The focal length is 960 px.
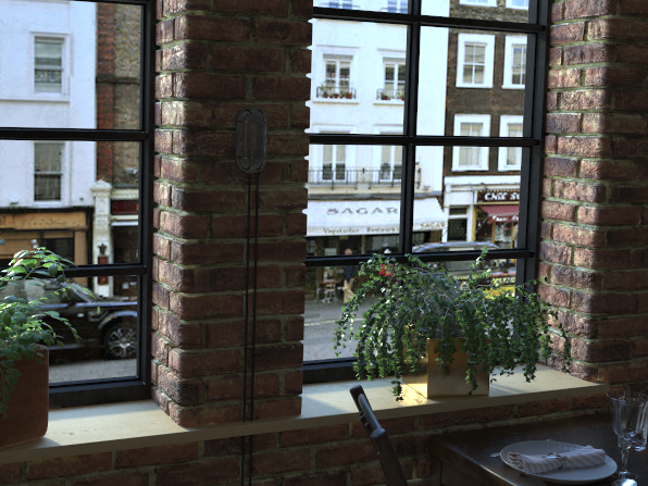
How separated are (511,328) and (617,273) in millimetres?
344

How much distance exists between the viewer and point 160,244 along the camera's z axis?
7.73 feet

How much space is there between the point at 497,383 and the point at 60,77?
4.77 feet

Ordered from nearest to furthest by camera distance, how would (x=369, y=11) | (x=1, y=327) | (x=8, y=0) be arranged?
(x=1, y=327), (x=8, y=0), (x=369, y=11)

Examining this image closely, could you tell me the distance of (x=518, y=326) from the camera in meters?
2.58

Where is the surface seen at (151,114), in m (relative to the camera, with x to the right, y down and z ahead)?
(-0.43, -0.32, 2.37)

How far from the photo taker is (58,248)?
7.74 ft

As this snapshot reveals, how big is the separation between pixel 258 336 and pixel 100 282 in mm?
442

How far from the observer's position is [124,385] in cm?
244

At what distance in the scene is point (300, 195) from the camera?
2.31 metres

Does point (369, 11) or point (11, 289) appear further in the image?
point (369, 11)

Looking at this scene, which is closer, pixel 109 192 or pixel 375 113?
pixel 109 192

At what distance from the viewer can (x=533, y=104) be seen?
293cm

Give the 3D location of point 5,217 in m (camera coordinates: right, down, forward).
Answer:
(-0.77, -0.06, 2.29)

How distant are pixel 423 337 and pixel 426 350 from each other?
0.08 metres

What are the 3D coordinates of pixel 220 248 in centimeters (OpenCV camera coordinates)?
(-24, 1, 223)

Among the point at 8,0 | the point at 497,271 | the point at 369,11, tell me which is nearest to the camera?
the point at 8,0

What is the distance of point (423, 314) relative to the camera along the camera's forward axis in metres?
2.62

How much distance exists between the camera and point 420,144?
8.99 ft

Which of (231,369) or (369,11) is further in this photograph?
(369,11)

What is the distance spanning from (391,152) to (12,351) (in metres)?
1.23

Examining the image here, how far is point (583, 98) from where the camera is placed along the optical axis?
276cm

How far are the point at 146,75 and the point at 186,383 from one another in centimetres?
77
